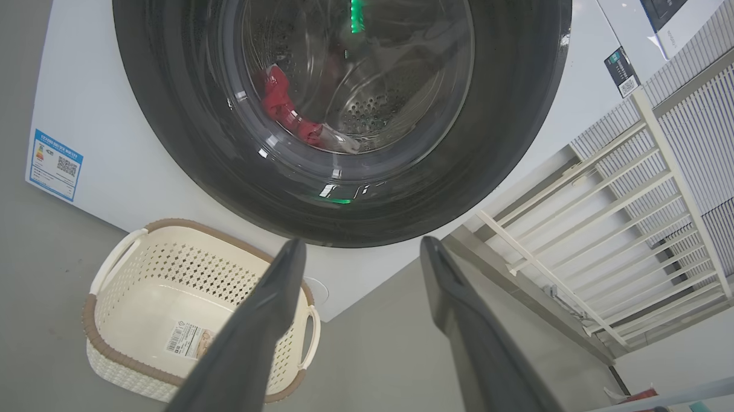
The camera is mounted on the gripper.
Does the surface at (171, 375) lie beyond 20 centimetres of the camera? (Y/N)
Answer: Y
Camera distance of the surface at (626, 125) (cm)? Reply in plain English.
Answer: The surface at (626, 125) sits 126.5 centimetres from the camera.
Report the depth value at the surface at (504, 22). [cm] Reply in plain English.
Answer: The camera sees the surface at (504, 22) at a depth of 31.8 centimetres.
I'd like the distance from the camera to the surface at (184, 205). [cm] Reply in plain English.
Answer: The surface at (184, 205) is at a depth of 47.5 centimetres.
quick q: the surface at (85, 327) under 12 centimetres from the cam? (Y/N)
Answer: N
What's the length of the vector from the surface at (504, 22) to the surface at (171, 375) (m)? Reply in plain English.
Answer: The direct distance between the surface at (504, 22) and the surface at (171, 375) works out to 0.541 metres.
